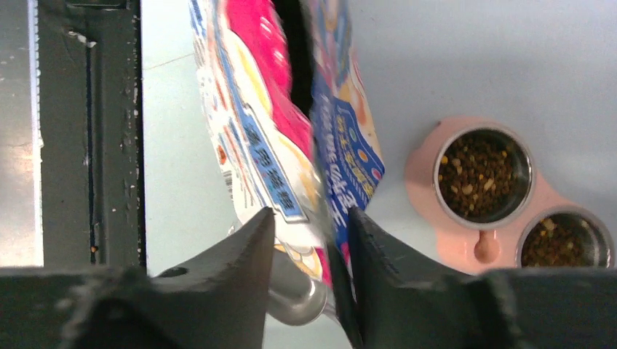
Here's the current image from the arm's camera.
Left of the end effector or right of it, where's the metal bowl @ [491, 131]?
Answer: right
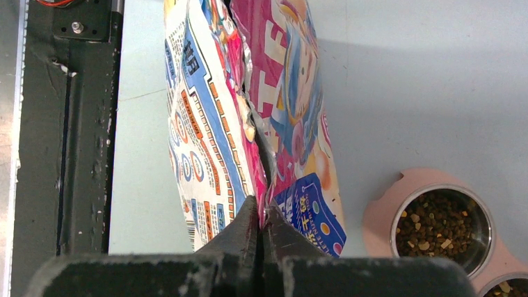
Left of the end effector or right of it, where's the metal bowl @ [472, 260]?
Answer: right
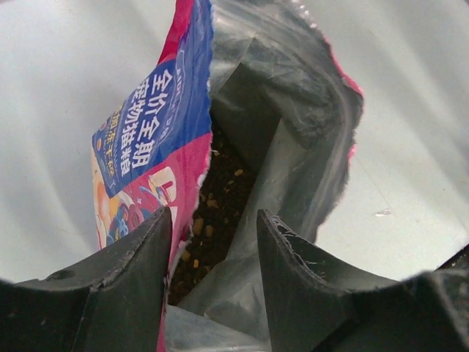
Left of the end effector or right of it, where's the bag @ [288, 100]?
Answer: right
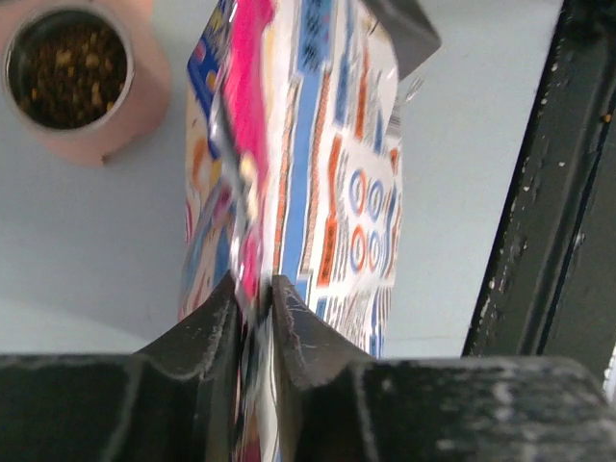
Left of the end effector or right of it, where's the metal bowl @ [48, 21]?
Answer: left
